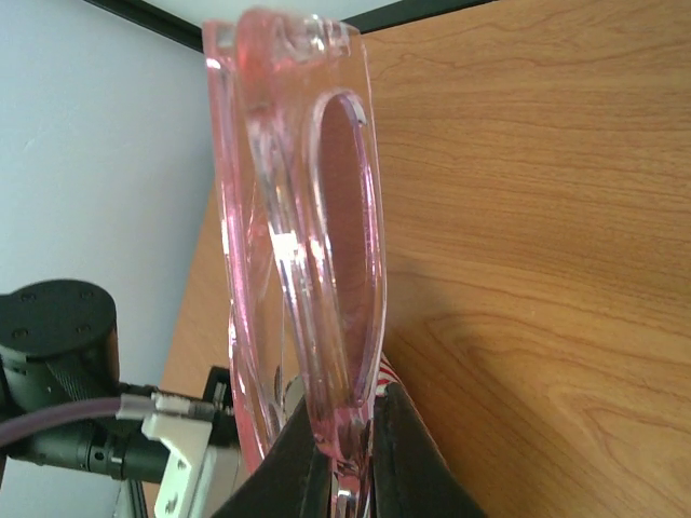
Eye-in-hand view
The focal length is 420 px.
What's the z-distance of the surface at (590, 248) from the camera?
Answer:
Roughly 7.4 inches from the viewpoint.
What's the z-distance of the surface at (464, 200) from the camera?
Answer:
Roughly 9.9 inches from the viewpoint.
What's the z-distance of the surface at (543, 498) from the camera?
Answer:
Roughly 7.3 inches from the viewpoint.
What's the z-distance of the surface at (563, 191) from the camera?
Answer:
Roughly 7.9 inches from the viewpoint.
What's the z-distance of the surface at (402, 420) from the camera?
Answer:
Roughly 2.9 inches from the viewpoint.
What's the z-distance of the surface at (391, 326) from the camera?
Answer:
Roughly 11.1 inches from the viewpoint.
